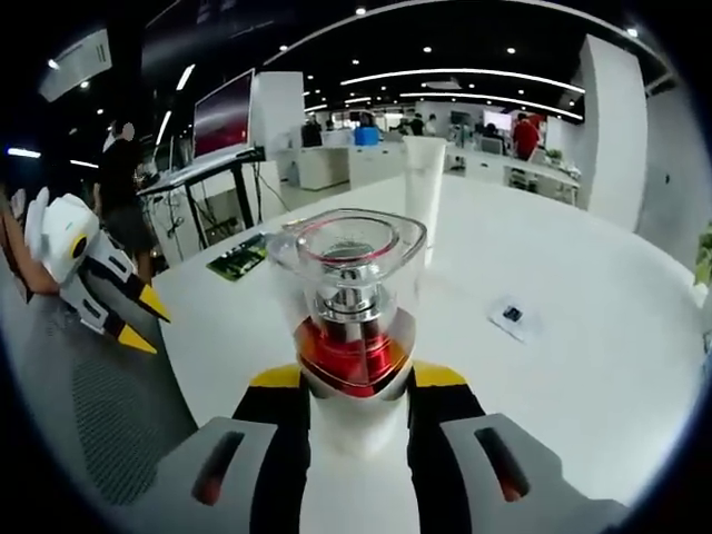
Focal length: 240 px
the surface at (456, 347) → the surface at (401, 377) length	159 millimeters
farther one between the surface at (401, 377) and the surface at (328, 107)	the surface at (328, 107)
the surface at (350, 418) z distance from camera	87 millimeters
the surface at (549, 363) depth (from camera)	170 millimeters
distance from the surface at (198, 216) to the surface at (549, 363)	1790 millimeters
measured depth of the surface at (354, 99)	4700 millimeters
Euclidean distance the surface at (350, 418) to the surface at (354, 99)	6114 millimeters
